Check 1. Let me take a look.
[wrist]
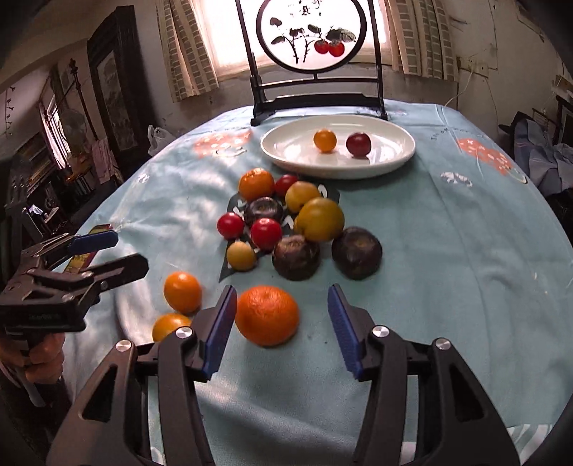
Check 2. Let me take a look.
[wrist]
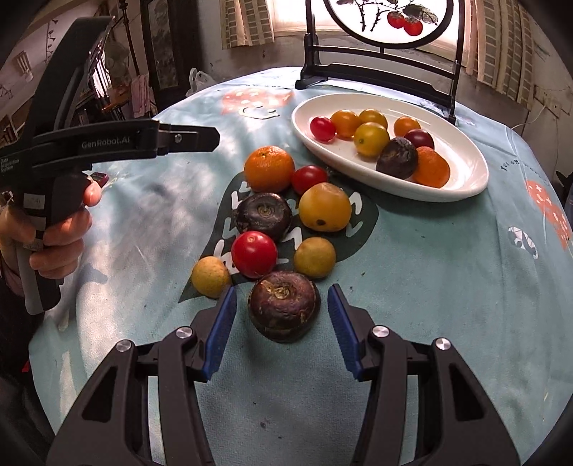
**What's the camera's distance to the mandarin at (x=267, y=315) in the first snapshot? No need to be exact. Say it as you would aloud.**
Thirteen centimetres.

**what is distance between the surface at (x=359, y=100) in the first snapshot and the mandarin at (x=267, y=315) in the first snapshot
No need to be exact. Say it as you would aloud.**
Fifty-eight centimetres.

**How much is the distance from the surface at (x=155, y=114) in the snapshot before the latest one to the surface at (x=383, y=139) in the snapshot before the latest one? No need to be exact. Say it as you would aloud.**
One hundred seventy-four centimetres.

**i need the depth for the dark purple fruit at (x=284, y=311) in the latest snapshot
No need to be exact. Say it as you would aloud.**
Eleven centimetres.

